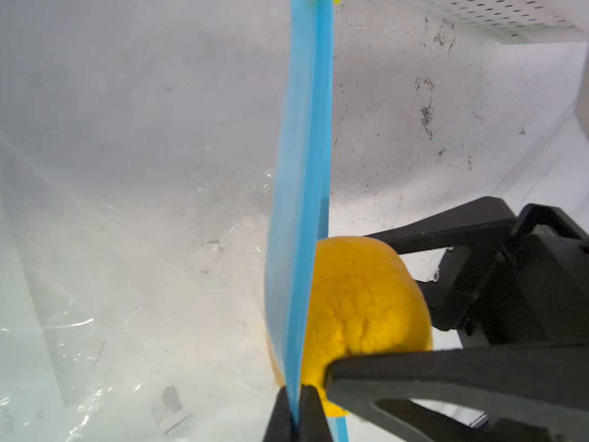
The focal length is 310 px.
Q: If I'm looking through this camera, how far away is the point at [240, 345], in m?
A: 0.207 m
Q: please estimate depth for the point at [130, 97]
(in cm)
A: 16.4 cm
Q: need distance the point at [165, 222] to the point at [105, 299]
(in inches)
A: 1.9 in
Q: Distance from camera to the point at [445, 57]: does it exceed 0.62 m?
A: No
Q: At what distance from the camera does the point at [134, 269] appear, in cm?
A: 17.3 cm
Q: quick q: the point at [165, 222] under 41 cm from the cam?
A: Yes
